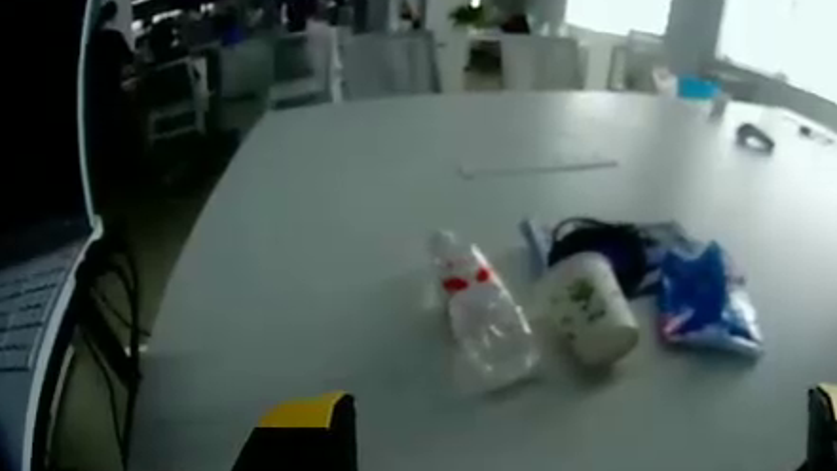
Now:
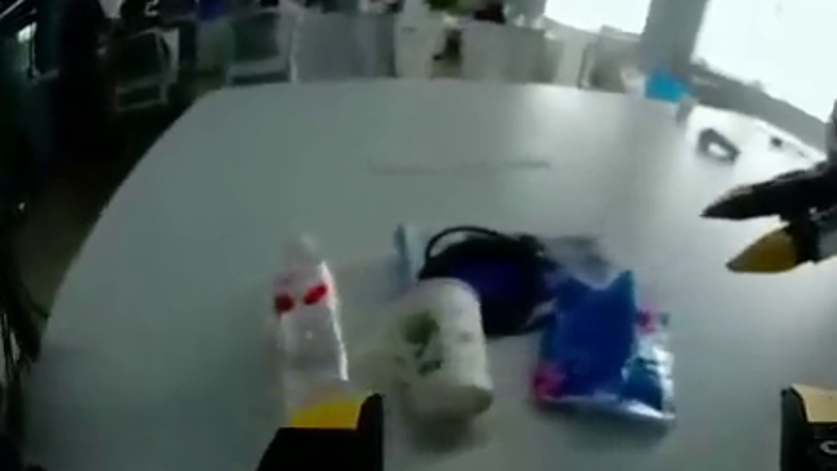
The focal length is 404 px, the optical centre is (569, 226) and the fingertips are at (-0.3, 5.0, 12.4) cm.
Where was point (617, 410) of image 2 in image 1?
[723, 344]
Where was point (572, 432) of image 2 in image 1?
[689, 365]
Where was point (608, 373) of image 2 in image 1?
[712, 319]
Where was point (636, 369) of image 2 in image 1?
[731, 316]
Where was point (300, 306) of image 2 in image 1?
[475, 284]
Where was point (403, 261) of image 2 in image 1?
[533, 247]
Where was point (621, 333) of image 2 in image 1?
[717, 288]
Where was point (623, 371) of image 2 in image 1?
[723, 315]
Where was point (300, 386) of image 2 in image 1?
[482, 349]
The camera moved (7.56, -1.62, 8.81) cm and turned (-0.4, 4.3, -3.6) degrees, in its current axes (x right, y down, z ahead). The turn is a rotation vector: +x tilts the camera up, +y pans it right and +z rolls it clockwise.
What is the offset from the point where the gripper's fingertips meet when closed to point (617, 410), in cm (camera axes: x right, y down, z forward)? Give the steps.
In image 1: (723, 344)
Lens distortion: too large to triangulate
Depth ≈ 25.9 cm
Right of the camera ≈ 3.3 cm
Down from the camera ≈ 12.8 cm
Offset = (right, down, depth) - fingertips = (3.3, 12.8, 25.9) - (-0.3, 5.0, 12.4) = (3.6, 7.8, 13.5) cm
Between the fingers? no
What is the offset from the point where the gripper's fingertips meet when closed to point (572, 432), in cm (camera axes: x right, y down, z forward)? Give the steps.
In image 1: (689, 365)
Lens distortion: too large to triangulate
Depth ≈ 25.8 cm
Right of the camera ≈ 0.2 cm
Down from the camera ≈ 14.5 cm
Offset = (right, down, depth) - fingertips = (0.2, 14.5, 25.8) - (-0.3, 5.0, 12.4) = (0.5, 9.5, 13.4) cm
Between the fingers? no
